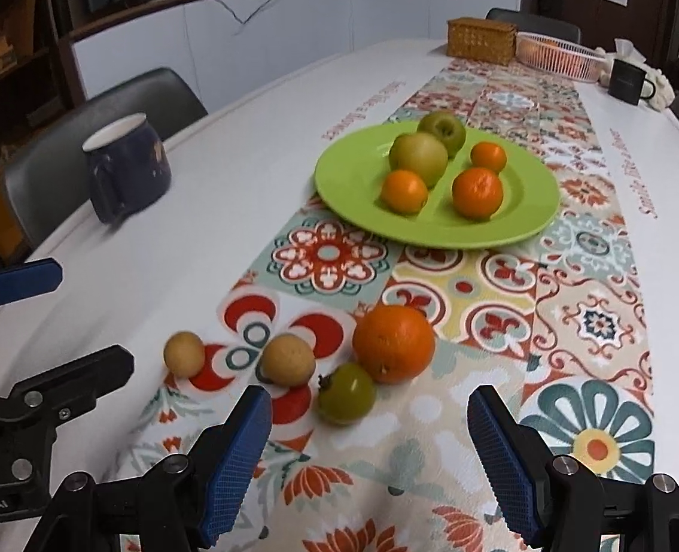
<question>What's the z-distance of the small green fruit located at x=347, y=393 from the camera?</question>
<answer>16.4 centimeters</answer>
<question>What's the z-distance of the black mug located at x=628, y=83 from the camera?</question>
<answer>55.4 centimeters</answer>
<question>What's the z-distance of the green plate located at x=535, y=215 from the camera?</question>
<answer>25.6 centimeters</answer>
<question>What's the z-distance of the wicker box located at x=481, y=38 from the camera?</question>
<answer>69.2 centimeters</answer>
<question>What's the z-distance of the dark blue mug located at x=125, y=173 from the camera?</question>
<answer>31.1 centimeters</answer>
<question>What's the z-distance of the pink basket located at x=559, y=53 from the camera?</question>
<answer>63.7 centimeters</answer>
